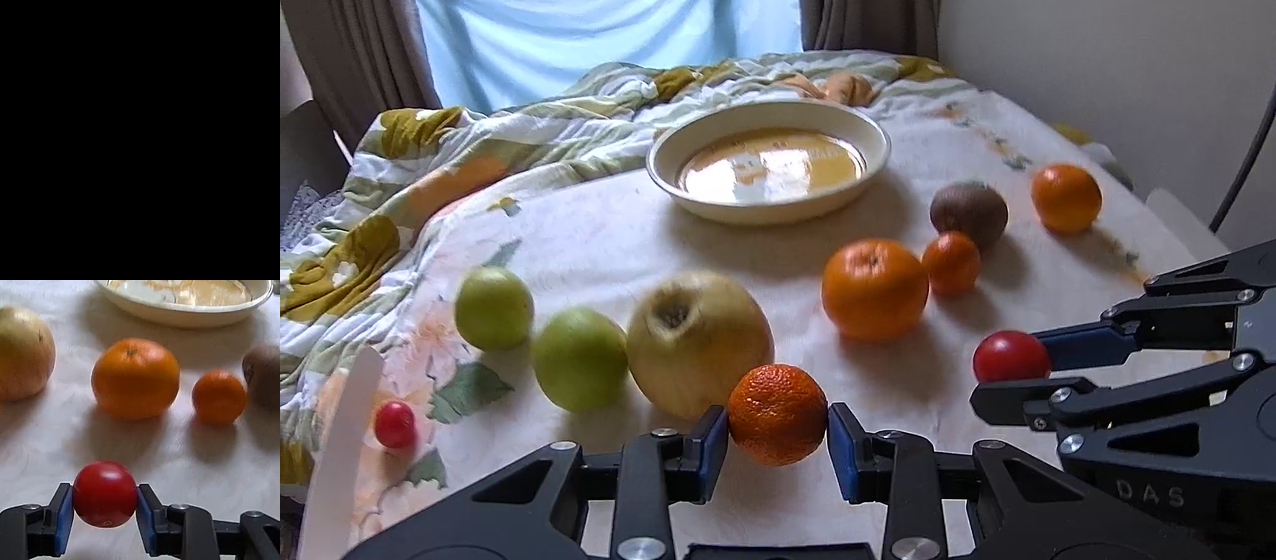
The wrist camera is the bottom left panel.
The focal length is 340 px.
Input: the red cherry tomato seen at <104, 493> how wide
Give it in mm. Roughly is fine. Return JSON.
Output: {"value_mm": 26}
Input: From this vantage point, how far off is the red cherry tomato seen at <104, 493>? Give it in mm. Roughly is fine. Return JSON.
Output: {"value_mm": 126}
